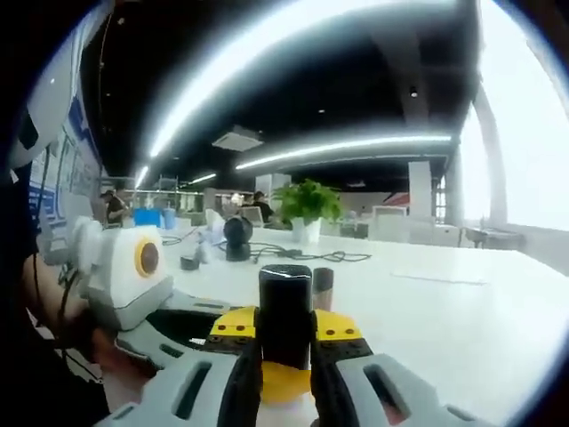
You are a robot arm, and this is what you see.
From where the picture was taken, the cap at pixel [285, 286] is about 0.09 m away.
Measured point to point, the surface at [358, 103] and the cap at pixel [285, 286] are 3.09 m apart.
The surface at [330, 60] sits 1.58 m from the camera.
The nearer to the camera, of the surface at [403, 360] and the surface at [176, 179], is the surface at [403, 360].
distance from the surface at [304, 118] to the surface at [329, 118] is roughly 0.44 m
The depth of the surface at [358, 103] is 2.38 m.
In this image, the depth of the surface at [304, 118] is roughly 2.98 m.
